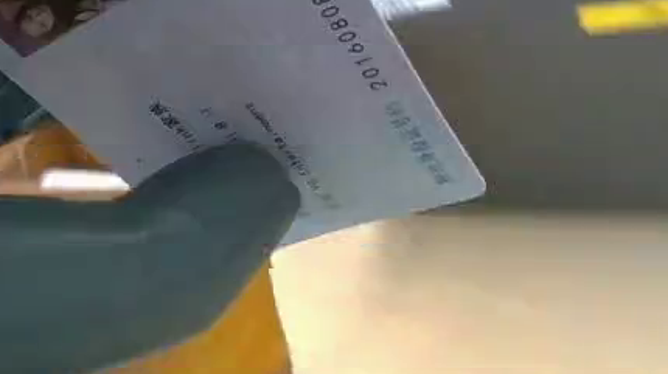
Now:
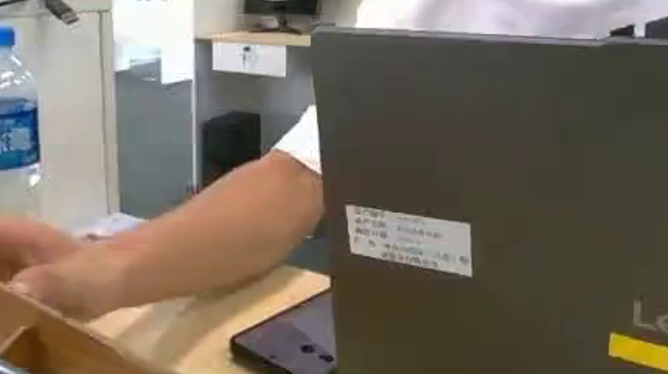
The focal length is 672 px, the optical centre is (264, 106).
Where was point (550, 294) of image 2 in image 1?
out of view
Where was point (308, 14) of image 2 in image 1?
out of view
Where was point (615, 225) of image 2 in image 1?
out of view
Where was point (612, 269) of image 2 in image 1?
out of view
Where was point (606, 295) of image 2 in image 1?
out of view
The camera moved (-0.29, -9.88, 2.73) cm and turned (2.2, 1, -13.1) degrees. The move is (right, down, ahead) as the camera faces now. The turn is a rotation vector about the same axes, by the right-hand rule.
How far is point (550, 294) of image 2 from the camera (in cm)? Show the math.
Same point in image 1: out of view, so can't triangulate
Depth by eye ≈ 30.1 cm
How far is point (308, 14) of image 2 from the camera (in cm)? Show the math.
Same point in image 1: out of view, so can't triangulate
Depth by eye ≈ 291.5 cm
